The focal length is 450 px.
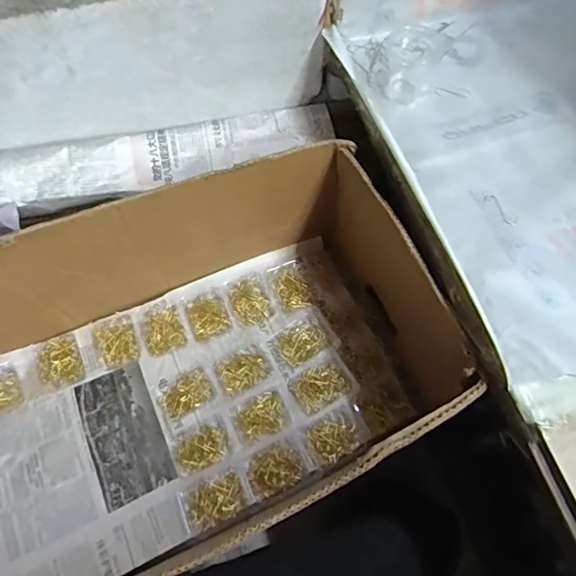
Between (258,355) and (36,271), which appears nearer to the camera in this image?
(36,271)

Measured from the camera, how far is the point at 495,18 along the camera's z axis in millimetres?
589

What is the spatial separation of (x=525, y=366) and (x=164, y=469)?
448mm

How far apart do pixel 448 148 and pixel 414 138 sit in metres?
0.040

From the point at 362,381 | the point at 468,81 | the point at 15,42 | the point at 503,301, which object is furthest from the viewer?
the point at 362,381

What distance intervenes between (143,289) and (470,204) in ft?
1.485

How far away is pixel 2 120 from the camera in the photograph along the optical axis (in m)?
0.541

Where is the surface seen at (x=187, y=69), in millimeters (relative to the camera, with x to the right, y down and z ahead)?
(-121, -263, 549)

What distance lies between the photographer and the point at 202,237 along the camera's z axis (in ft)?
2.016

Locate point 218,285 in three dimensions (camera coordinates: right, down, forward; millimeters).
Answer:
(-105, -3, 690)

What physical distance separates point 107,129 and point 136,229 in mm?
161

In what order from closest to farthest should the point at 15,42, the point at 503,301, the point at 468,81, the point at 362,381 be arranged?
the point at 503,301 < the point at 15,42 < the point at 468,81 < the point at 362,381

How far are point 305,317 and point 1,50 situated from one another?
476 mm

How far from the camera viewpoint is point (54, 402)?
2.014 ft

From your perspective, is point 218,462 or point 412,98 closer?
point 412,98

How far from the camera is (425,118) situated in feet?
1.713

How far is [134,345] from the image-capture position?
2.125ft

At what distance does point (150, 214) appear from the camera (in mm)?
519

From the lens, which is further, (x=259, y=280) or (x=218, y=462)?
(x=259, y=280)

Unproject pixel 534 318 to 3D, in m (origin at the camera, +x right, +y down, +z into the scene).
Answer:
(0.228, 0.028, 0.417)

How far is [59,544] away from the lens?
1.757 feet

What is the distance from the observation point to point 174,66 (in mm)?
539

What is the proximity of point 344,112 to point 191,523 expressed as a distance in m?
0.583
